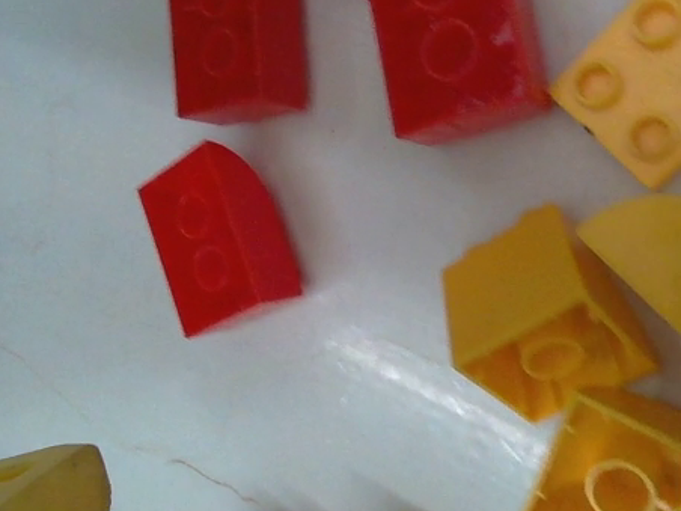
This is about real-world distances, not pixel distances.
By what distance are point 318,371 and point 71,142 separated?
13.8cm

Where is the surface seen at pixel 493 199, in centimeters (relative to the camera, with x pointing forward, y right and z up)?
(14.5, 3.8, 1.4)

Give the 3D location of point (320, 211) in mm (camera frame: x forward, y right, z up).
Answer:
(174, -6, 13)

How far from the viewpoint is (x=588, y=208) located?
132 mm

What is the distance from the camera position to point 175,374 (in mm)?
213

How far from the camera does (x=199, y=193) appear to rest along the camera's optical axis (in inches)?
6.71

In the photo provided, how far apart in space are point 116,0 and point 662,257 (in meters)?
0.20

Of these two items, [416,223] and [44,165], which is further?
[44,165]

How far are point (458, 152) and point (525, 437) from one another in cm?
7.4

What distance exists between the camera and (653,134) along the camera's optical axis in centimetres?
11.6

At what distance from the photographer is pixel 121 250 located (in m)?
0.23

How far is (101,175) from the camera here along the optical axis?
22.8 centimetres

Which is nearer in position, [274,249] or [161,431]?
[274,249]

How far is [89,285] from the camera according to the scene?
0.24 meters

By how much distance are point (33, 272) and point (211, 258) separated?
0.13 meters

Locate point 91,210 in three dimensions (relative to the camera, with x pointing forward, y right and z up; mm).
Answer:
(234, -94, 17)

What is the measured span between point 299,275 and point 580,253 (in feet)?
0.28

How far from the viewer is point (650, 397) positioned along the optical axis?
4.92 inches

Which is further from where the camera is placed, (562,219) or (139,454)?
(139,454)

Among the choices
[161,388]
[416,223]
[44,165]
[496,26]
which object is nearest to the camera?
[496,26]

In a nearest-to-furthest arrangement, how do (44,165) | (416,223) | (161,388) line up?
(416,223) → (161,388) → (44,165)

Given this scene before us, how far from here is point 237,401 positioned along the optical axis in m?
0.20

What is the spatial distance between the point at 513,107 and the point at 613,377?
61 millimetres
